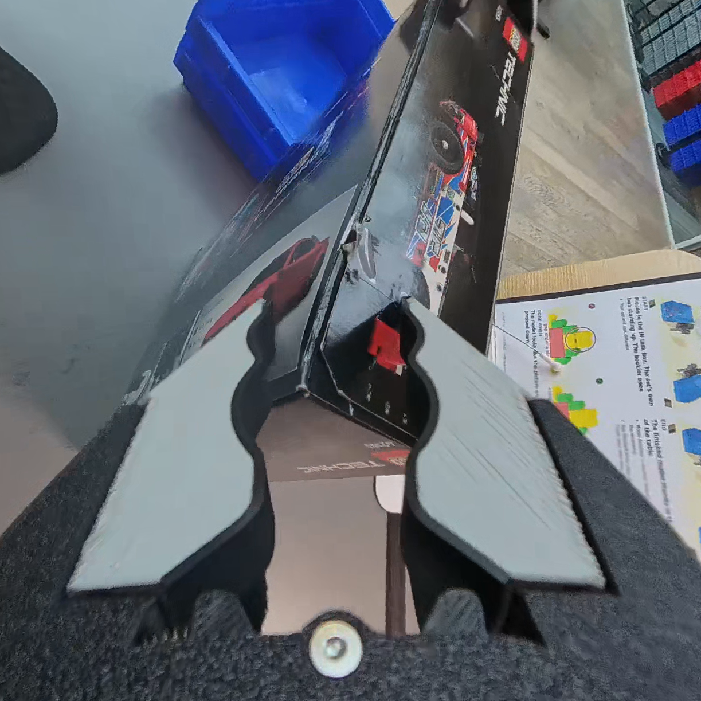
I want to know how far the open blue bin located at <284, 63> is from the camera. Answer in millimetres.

Maybe 645 mm.

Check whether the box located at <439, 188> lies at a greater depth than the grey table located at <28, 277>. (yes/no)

No.

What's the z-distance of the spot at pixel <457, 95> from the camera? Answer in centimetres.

Approximately 20.9 cm.

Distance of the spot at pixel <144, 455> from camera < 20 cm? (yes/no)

Yes.

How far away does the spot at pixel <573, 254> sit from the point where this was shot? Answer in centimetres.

That's 266.1 cm.

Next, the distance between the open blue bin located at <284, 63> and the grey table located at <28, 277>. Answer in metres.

About 0.452 m apart.

